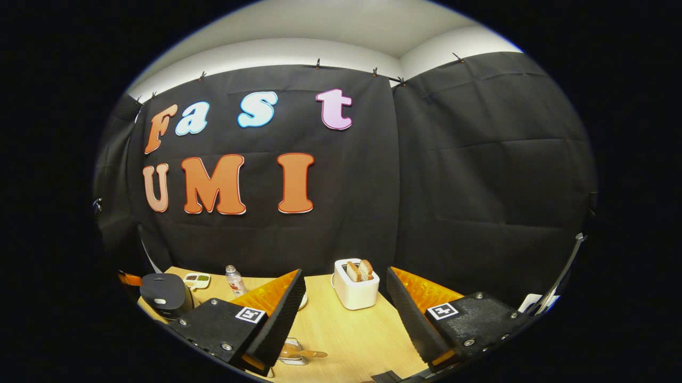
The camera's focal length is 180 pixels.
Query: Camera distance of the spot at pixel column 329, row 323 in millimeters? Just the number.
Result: 401
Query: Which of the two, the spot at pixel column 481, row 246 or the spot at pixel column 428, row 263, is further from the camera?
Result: spot at pixel column 428, row 263
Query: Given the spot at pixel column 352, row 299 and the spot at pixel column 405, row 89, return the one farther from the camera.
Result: spot at pixel column 405, row 89
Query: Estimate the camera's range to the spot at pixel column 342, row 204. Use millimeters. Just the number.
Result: 795
